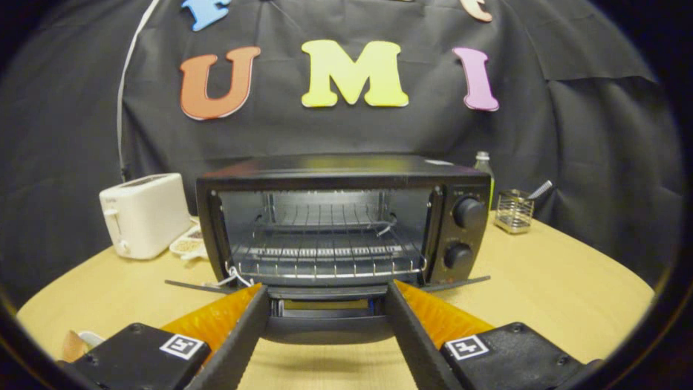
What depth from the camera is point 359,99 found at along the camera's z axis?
0.71 m

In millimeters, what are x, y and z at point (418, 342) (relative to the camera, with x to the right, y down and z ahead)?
(32, 72, 79)

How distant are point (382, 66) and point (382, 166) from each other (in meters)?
0.62

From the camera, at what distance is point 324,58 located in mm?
675

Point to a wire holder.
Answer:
(513, 211)

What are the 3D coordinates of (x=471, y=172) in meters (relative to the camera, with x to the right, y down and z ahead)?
(0.142, -0.028, 0.243)

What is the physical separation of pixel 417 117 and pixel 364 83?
0.706 feet

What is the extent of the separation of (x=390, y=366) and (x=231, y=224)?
260 millimetres

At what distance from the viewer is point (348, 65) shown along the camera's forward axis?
2.251 ft

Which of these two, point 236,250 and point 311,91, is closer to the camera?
point 236,250

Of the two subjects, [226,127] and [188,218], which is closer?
[188,218]

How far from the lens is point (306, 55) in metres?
0.67

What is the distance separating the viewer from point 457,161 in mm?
765

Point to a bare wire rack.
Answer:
[325,261]

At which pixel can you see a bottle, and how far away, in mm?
(483, 164), 439 mm

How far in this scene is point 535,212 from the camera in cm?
78.2

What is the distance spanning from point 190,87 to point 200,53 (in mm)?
175

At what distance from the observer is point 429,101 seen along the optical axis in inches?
28.21

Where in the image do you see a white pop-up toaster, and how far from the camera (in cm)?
[143, 214], 32.1 cm

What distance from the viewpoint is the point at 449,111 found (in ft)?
2.36

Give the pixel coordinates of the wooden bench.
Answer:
[563,294]

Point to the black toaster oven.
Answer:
[344, 223]
